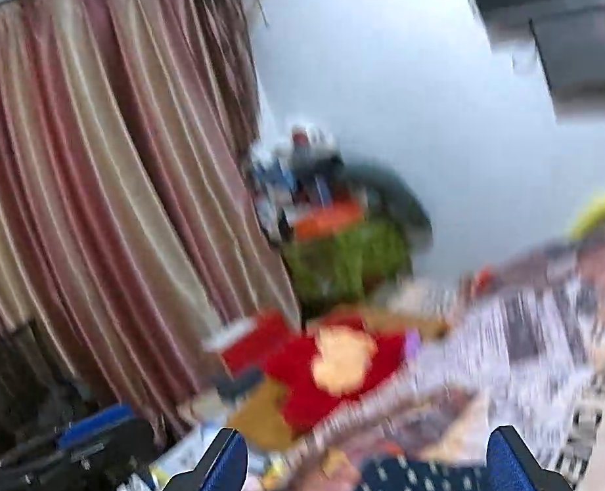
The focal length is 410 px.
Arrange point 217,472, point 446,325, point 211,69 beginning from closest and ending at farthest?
point 217,472, point 446,325, point 211,69

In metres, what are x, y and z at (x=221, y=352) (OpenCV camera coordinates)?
(-0.252, 0.315, 1.176)

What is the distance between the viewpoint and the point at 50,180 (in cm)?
147.5

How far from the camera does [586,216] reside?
1.247m

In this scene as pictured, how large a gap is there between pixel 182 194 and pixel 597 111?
1.742 metres

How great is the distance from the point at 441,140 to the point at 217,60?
49.75 inches

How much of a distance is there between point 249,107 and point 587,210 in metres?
1.750

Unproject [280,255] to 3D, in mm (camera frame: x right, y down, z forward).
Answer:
(-107, 47, 1941)

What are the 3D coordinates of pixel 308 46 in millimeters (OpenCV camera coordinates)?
(-5, -1039, 1923)

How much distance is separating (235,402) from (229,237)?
0.912m

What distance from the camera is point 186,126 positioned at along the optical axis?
185.3 centimetres

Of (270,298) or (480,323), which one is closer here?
(480,323)

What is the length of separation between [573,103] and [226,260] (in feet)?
5.281

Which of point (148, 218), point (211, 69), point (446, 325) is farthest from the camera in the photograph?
point (211, 69)

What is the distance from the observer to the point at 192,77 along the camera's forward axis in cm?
192.2

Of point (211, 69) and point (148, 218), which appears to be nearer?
point (148, 218)

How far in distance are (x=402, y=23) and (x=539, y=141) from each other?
759 mm

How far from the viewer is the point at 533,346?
0.578 meters

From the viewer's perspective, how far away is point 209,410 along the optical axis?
3.909 feet

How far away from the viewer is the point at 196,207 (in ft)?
6.088

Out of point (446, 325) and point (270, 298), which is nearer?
point (446, 325)

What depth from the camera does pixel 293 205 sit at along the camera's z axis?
1.927m

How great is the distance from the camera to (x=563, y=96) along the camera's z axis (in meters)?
1.170
